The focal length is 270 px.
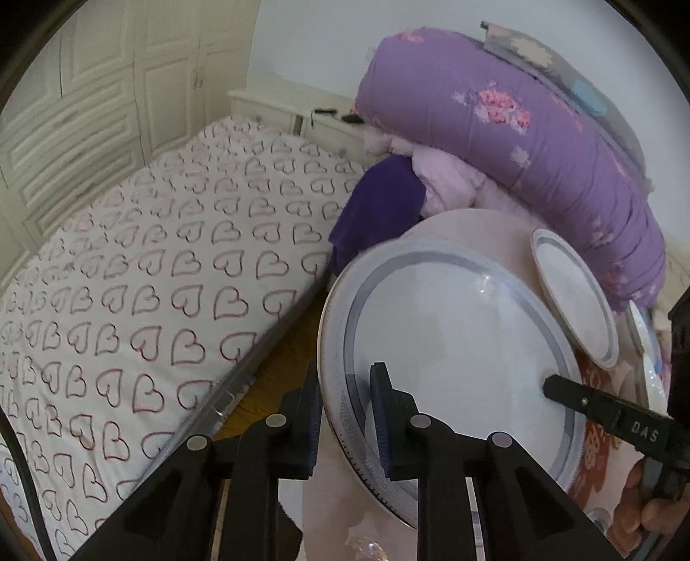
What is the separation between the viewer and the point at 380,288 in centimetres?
16.1

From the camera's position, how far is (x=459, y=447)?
0.222 feet

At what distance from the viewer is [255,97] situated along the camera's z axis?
75.2 cm

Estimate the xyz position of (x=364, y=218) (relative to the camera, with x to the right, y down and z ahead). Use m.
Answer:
(0.026, -0.132, 0.441)

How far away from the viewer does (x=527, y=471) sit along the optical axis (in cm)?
5.0

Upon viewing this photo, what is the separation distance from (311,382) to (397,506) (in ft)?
0.20

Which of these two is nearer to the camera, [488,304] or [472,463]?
[472,463]

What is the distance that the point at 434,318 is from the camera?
0.570 feet

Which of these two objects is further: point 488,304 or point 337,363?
point 488,304

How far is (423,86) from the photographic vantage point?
0.29m

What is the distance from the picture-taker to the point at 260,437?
6.7 cm

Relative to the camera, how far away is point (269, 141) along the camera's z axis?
81.1 centimetres

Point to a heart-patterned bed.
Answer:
(151, 268)

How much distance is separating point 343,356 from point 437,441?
0.07m

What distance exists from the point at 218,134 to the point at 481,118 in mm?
908

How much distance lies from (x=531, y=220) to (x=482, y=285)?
317 mm

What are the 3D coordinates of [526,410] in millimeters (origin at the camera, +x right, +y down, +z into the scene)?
(130, 83, 153)

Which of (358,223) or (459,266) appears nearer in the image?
(459,266)
